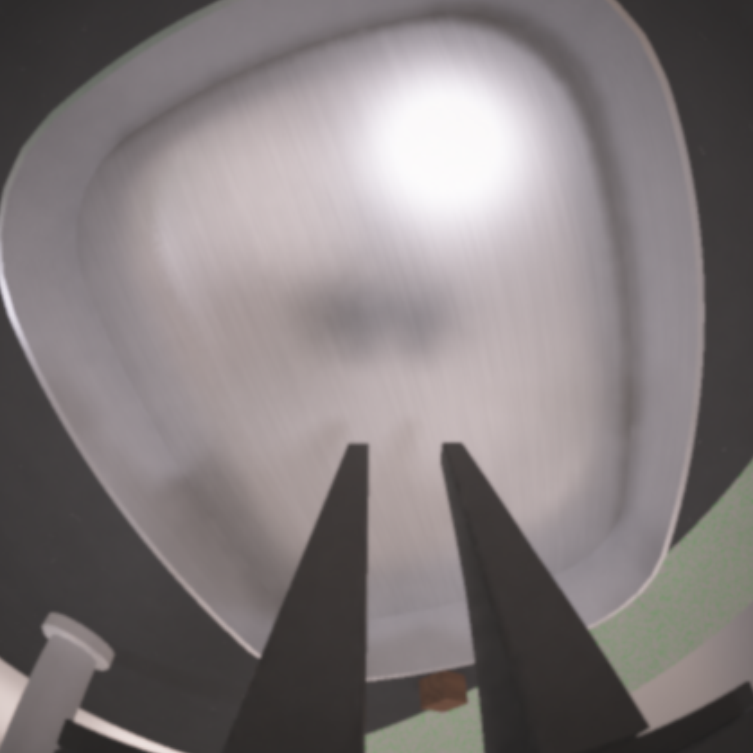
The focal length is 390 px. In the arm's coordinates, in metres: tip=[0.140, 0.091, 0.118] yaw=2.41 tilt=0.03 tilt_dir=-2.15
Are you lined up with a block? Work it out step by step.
Block: at (442, 690)
Going straight down, the gripper lands at: (397, 393)
Gap right in the image ≈ 0.049 m
Gap up in the image ≈ -0.264 m
Image right, in the arm's axes = (cos(yaw), sin(yaw)) = (cos(2.41), sin(2.41)) = (-0.744, 0.668)
Image up, in the arm's axes = (-sin(yaw), cos(yaw)) = (-0.668, -0.744)
Move = gap right × image right + gap up × image up = 0.049 × (-0.744, 0.668) + (-0.264) × (-0.668, -0.744) = (0.140, 0.229) m
New position = tip + move = (0.140, 0.091) + (0.140, 0.229) = (0.280, 0.320) m
Distance to move = √(0.140² + 0.229²) = 0.268 m
Lined up (within 0.02 m)? 0.268 ≥ 0.02, so no
